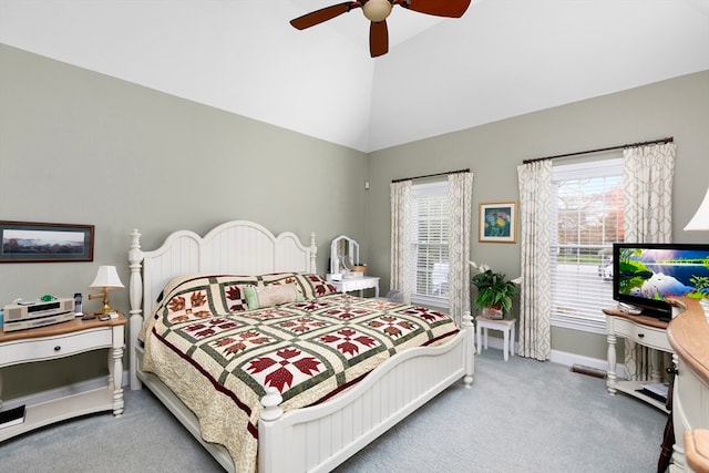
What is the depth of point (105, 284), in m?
2.650
